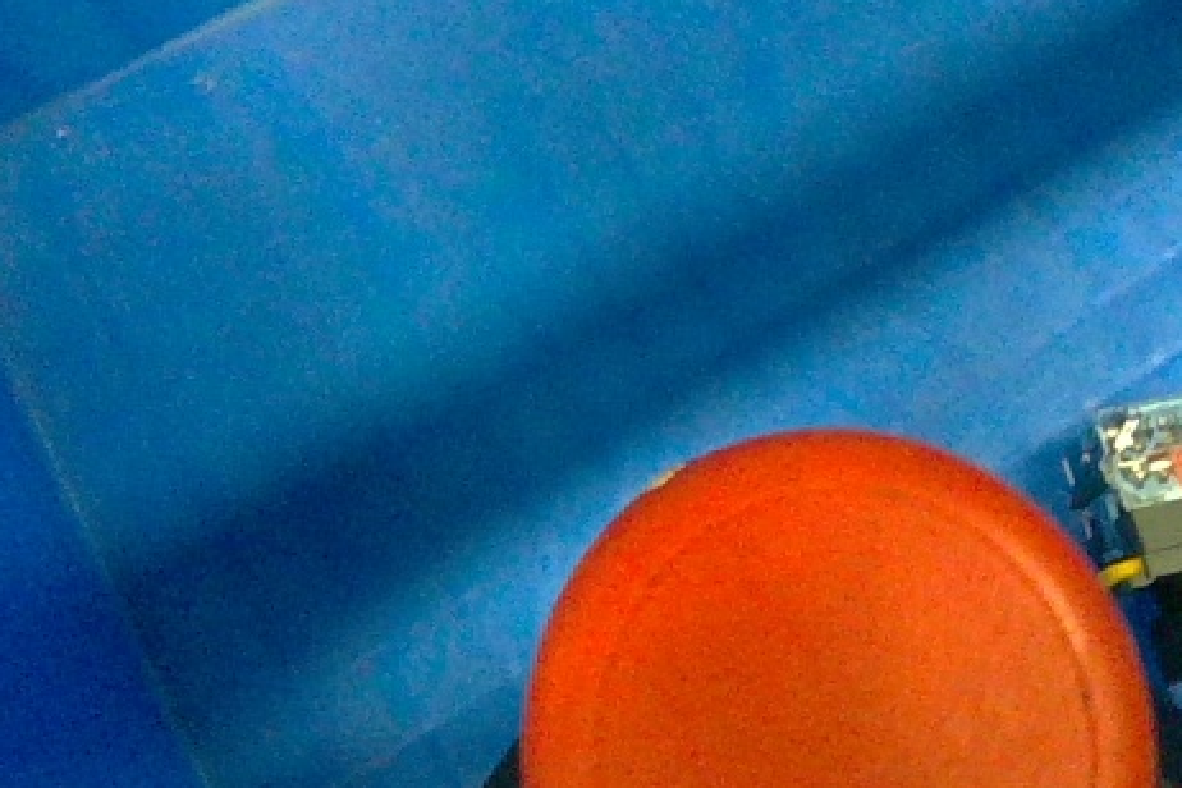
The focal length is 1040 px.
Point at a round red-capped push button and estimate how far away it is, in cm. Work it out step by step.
Position in the image: (837, 732)
Endpoints: (528, 707), (1150, 707)
Apparent span = 1150 - 528 = 622 px
Physical span ≈ 3.9 cm
Depth = focal length · physical span / apparent span = 1040 · 3.9 / 622 = 6.5 cm
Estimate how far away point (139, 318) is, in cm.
25.8
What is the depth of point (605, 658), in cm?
6.4
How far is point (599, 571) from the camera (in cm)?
6.6
